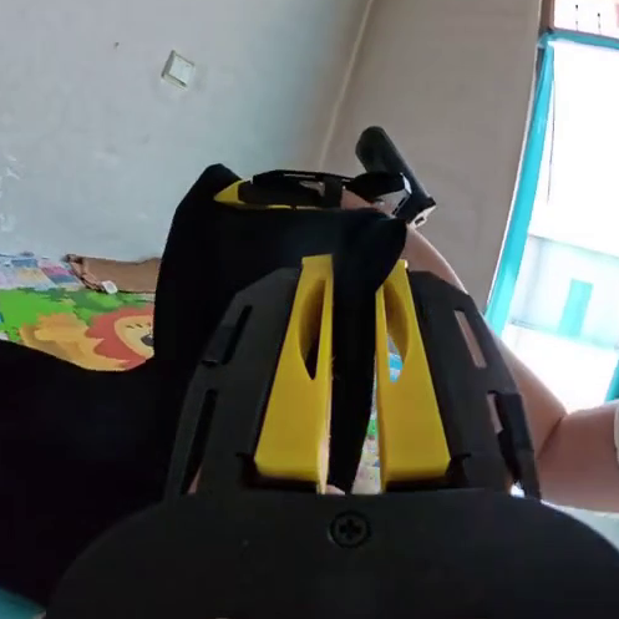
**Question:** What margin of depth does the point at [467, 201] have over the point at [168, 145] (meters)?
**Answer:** 0.46 m

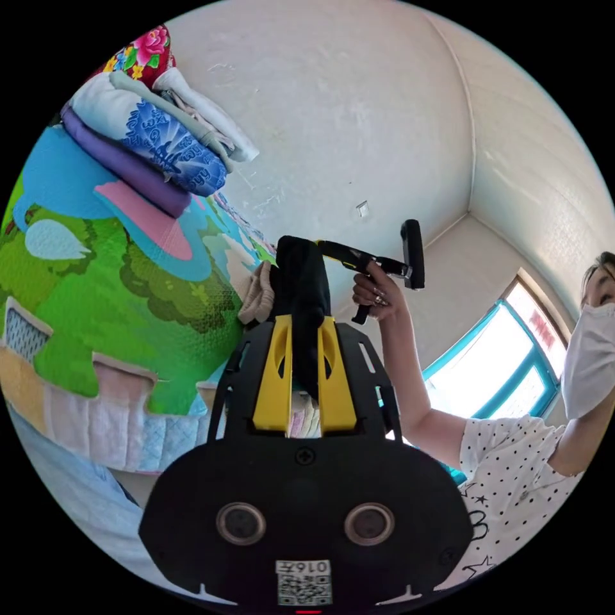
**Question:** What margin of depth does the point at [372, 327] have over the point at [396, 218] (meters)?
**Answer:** 0.62 m

